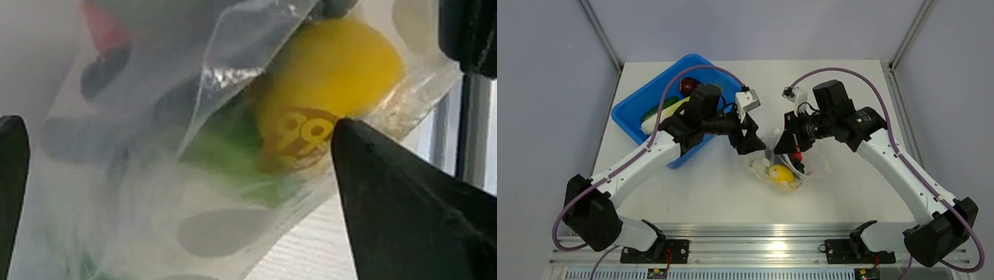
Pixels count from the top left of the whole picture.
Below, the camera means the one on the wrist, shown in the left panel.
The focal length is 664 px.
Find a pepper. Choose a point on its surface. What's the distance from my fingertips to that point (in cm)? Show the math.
Where the fingertips would meet: pixel (185, 140), depth ≈ 14.9 cm
Pepper: pixel (327, 89), depth ≈ 14.4 cm
Ahead = object depth − fingertip depth = 14.4 − 14.9 = -0.5 cm
Right of the fingertips ≈ 3.1 cm
Down from the fingertips ≈ -1.2 cm
Distance = √(ahead² + right² + down²) = √((-0.5)² + 3.1² + (-1.2)²) = 3.4 cm
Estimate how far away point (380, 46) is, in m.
0.143
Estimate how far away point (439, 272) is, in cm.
9.2
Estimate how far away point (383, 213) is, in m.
0.117
